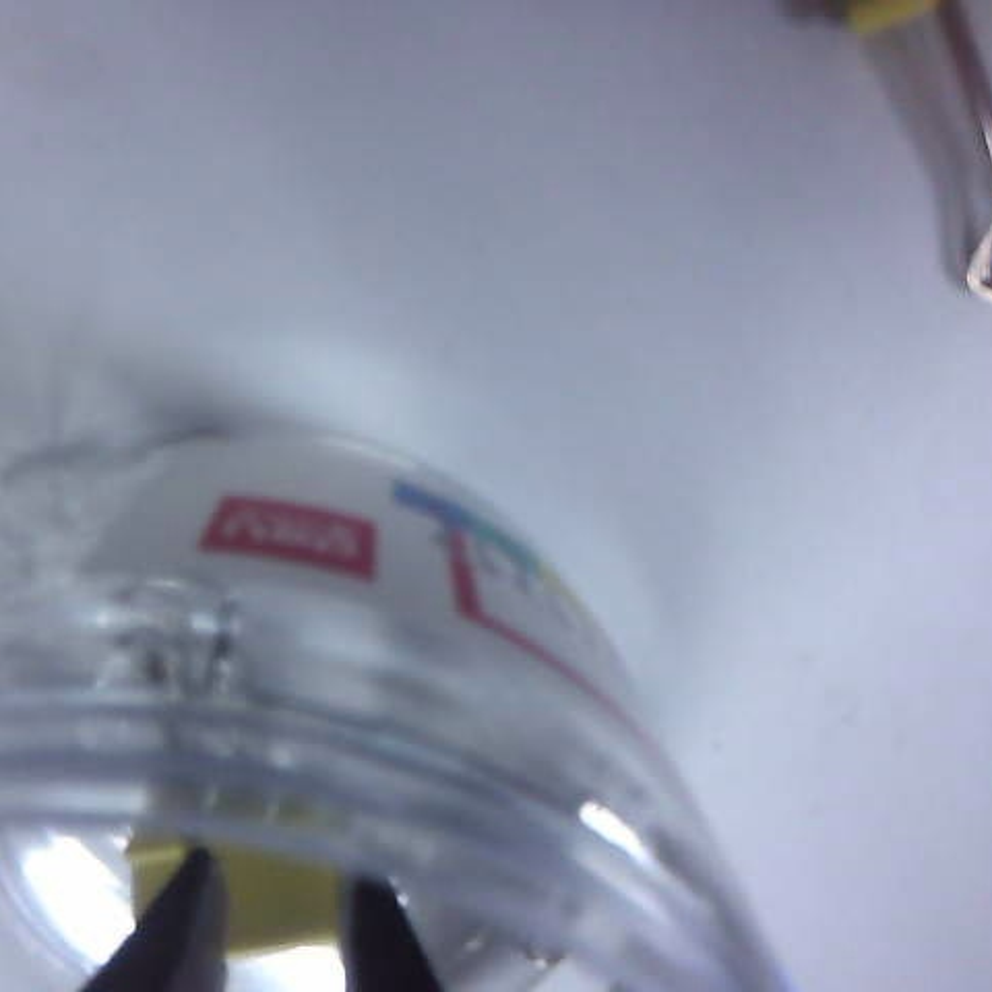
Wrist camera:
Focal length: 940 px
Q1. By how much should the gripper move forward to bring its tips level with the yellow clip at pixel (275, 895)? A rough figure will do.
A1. Looks like 0.01m.

